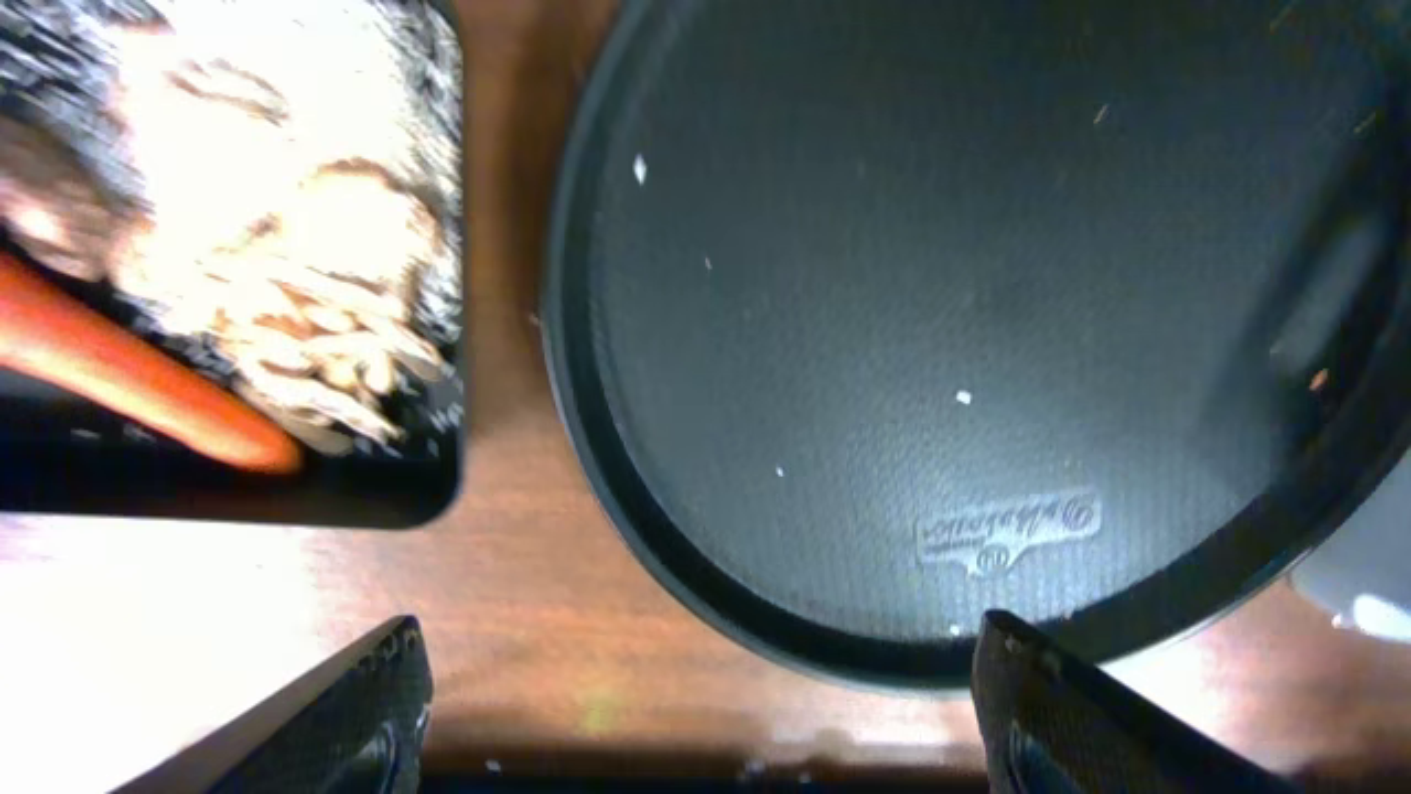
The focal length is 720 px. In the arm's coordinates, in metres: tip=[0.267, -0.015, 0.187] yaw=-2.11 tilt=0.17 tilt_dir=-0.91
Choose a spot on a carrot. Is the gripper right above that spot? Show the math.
Carrot: pixel (60, 345)
Spot straight below the gripper: (675, 338)
Error right in the picture ≈ -0.208 m
Error up in the picture ≈ 0.005 m
Picture right, in the arm's axes = (cos(yaw), sin(yaw)) = (cos(-2.11), sin(-2.11)) = (-0.513, -0.858)
Picture up, in the arm's axes = (-sin(yaw), cos(yaw)) = (0.858, -0.513)
Move = error right · picture right + error up · picture up = -0.208 · (-0.513, -0.858) + 0.005 · (0.858, -0.513) = (0.111, 0.176) m
New position = tip + move = (0.267, -0.015) + (0.111, 0.176) = (0.378, 0.161) m
Distance to move = √(0.111² + 0.176²) = 0.208 m
Lined up (within 0.02 m)? 0.208 ≥ 0.02, so no
